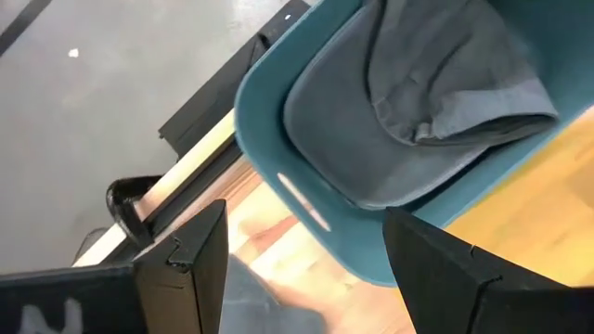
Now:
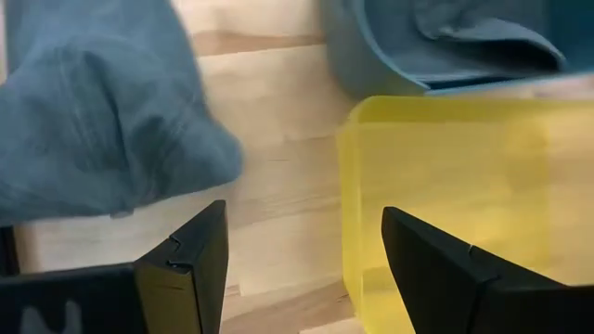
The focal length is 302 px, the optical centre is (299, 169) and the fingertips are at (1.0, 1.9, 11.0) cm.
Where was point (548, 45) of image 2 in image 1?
[531, 110]
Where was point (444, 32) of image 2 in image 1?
[420, 137]
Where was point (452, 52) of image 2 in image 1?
[441, 143]
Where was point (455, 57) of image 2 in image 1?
[447, 146]
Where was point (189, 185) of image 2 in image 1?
out of view
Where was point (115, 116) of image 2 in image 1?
out of view
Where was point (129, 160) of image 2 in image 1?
out of view
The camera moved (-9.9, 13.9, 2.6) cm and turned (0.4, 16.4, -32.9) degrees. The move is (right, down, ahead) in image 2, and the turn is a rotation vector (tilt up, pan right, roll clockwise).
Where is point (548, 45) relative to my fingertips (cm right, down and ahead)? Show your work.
Same point in image 1: (531, 110)
Lens distortion: small
Corrected for the turn = (531, 110) rotated by (-0.4, -16.4, 32.9) degrees = (414, 214)
Shift in y = 214 − 45 = 169 px
Pixels from centre = 214 − 169 = 45 px
Depth = (focal length × move down − pixels from centre × move ahead) / shift = (302 × 13.9 − 45 × 2.6) / 169 = (4197.8 − 117) / 169 = 4080.8 / 169 = 24.1 cm
Right of the camera ≈ 20.2 cm
Down from the camera ≈ -10.0 cm
From the fingertips = (right, down, depth) − fingertips = (20.2, -10.0, 24.1) − (1.0, 1.9, 11.0) = (19.2, -11.9, 13.1) cm
Between the fingers? no
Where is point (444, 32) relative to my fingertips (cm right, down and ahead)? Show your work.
Same point in image 1: (420, 137)
Lens distortion: small
Corrected for the turn = (420, 137) rotated by (-0.4, -16.4, 32.9) degrees = (330, 184)
Shift in y = 184 − 32 = 152 px
Pixels from centre = 184 − 169 = 15 px
Depth = (focal length × move down − pixels from centre × move ahead) / shift = (302 × 13.9 − 15 × 2.6) / 152 = (4197.8 − 39) / 152 = 4158.8 / 152 = 27.4 cm
Right of the camera ≈ 13.3 cm
Down from the camera ≈ -12.7 cm
From the fingertips = (right, down, depth) − fingertips = (13.3, -12.7, 27.4) − (1.0, 1.9, 11.0) = (12.3, -14.6, 16.4) cm
Between the fingers? no
